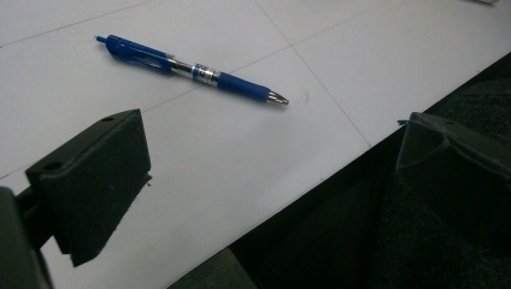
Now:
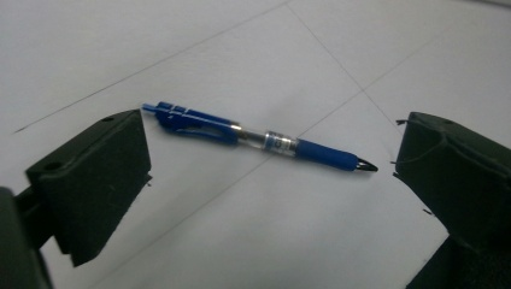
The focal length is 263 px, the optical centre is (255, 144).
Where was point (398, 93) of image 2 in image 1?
[323, 50]
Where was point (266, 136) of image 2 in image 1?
[193, 67]
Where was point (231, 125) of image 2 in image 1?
[167, 58]
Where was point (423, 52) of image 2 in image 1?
[353, 21]
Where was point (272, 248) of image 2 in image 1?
[188, 152]
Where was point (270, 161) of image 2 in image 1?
[198, 90]
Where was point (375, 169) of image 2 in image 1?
[286, 101]
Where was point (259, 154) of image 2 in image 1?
[190, 84]
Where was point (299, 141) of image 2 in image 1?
[220, 73]
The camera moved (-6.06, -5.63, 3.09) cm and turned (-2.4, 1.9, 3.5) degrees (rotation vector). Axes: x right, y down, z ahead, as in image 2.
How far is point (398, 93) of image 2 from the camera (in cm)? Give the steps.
Match in image 1: (323, 50)
Lens distortion: small
Corrected for the turn = (323, 50) rotated by (2.4, -1.9, -3.5) degrees = (309, 34)
Shift in x = 309 − 398 = -89 px
Pixels from centre = 309 − 255 = 54 px
Depth = (focal length × move right − pixels from centre × move ahead) ÷ shift = (263 × (-6.06) − 54 × 3.09) ÷ (-89) = (-1593.78 − 166.86) ÷ (-89) = -1760.64 ÷ (-89) = 19.8 cm
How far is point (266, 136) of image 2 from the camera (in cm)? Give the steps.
Match in image 1: (193, 67)
Lens distortion: small
Corrected for the turn = (193, 67) rotated by (2.4, -1.9, -3.5) degrees = (178, 58)
Shift in x = 178 − 266 = -88 px
Pixels from centre = 178 − 255 = -77 px
Depth = (focal length × move right − pixels from centre × move ahead) ÷ shift = (263 × (-6.06) − (-77) × 3.09) ÷ (-88) = (-1593.78 − (-237.93)) ÷ (-88) = -1355.85 ÷ (-88) = 15.4 cm
